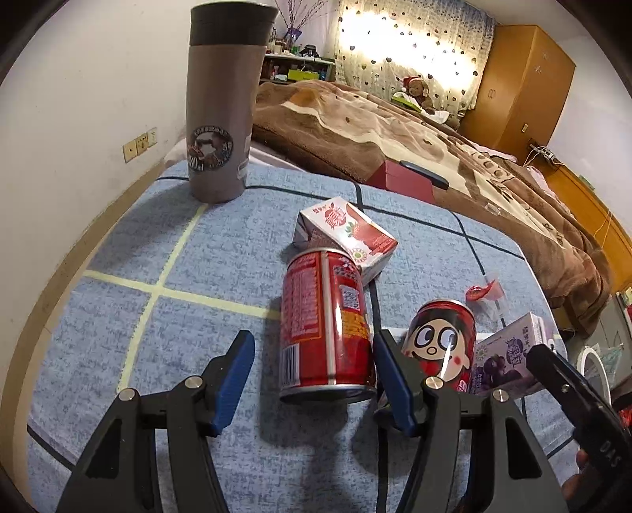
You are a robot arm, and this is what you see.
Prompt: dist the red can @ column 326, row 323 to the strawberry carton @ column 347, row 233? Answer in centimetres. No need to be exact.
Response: About 9 cm, straight-line.

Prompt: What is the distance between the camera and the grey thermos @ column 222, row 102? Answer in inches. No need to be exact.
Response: That's 6 in.

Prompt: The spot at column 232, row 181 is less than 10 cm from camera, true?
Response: no

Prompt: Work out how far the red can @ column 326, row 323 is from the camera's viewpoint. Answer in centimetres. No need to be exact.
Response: Depth: 11 cm.

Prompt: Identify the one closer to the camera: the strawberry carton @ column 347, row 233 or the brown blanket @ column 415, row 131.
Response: That's the strawberry carton.

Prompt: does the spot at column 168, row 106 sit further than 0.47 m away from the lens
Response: yes

